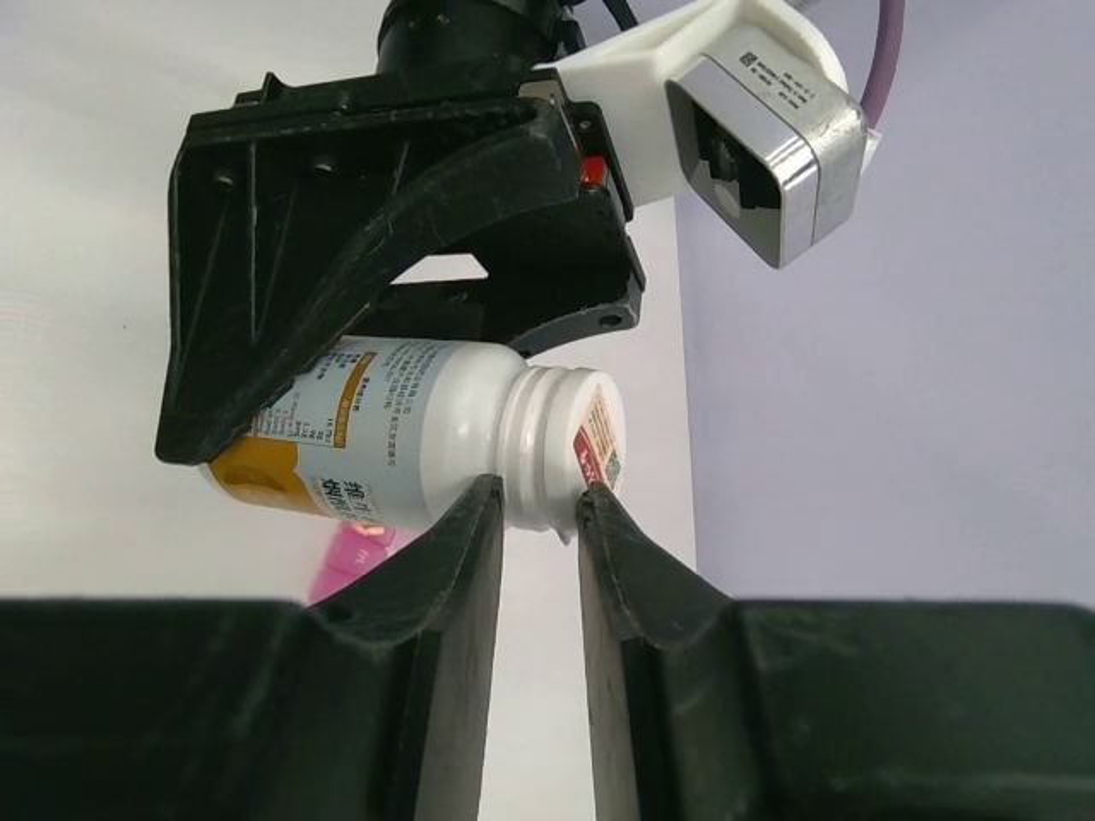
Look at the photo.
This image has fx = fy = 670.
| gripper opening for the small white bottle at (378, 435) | 44 mm |
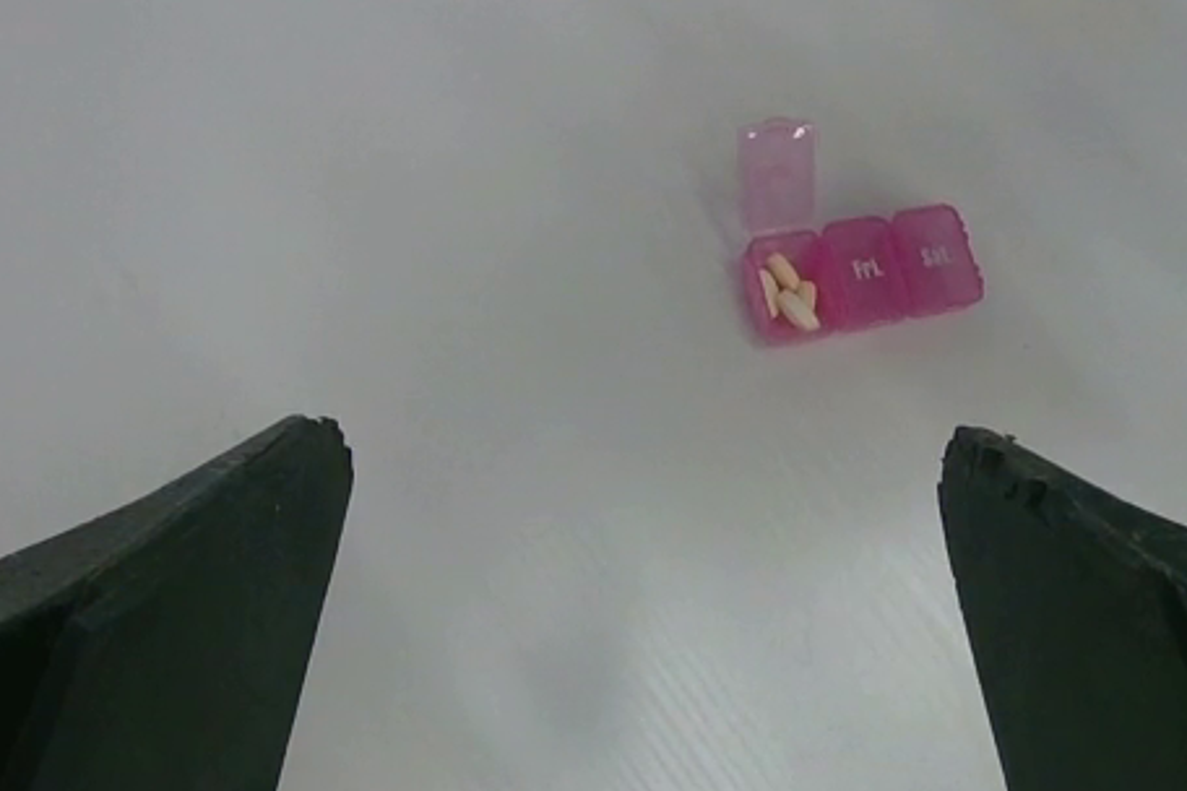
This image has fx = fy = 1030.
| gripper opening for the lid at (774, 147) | 27 mm |
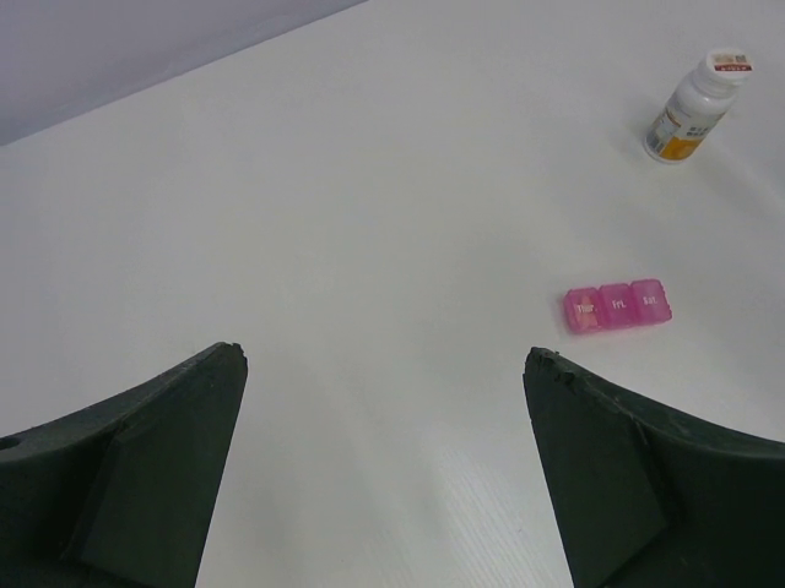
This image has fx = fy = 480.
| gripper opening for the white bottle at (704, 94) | 48 mm |
